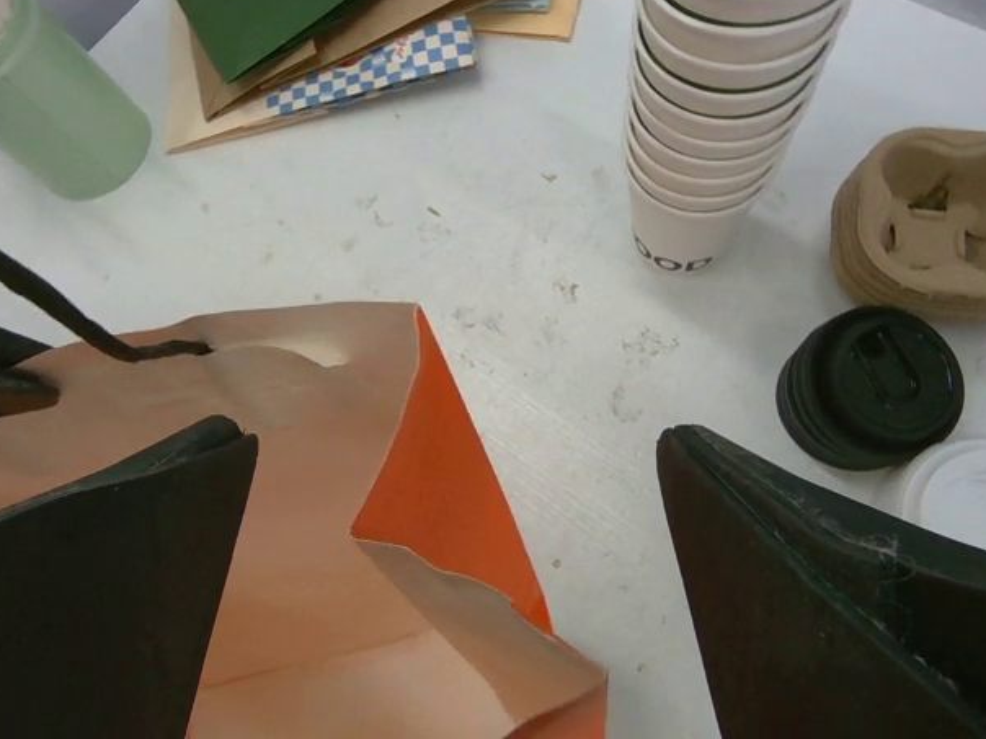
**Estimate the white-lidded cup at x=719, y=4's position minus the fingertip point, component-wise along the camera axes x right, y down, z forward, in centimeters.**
9.7, -14.6, 11.3

